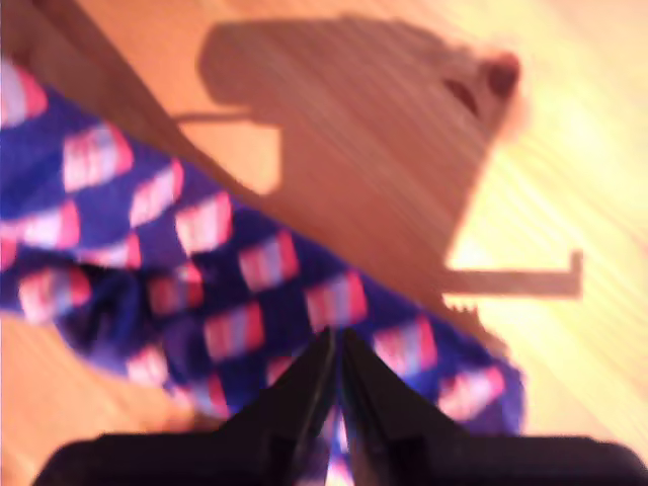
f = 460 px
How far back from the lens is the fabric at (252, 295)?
About 6.4 inches.

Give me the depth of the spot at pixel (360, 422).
Depth: 3.7 inches.

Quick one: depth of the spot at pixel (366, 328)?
The camera is 6.0 inches from the spot at pixel (366, 328).

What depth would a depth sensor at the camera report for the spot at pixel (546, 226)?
About 7.0 inches from the camera.

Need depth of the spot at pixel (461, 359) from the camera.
6.1 inches or so.

